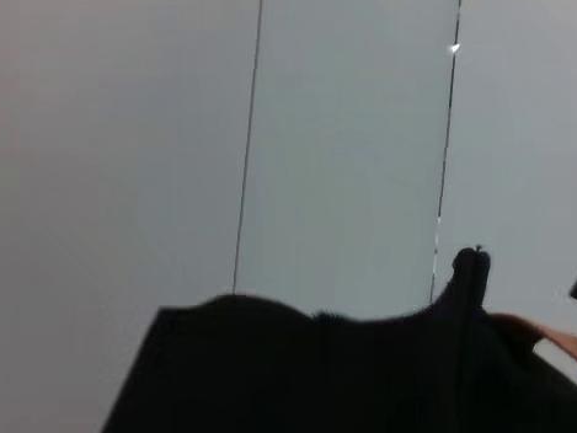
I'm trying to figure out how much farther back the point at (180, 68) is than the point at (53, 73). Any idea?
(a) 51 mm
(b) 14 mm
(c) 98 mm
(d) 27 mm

(c) 98 mm

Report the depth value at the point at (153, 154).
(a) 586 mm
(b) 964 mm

(a) 586 mm

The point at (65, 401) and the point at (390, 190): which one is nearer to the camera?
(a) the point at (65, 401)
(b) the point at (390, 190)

(a) the point at (65, 401)

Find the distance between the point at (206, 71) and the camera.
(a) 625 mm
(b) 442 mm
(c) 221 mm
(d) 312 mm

(a) 625 mm

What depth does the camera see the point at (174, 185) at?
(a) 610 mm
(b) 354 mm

(a) 610 mm

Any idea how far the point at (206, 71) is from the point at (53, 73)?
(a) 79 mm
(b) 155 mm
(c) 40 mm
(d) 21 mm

(b) 155 mm

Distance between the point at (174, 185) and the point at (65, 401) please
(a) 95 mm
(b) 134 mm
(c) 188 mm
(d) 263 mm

(c) 188 mm

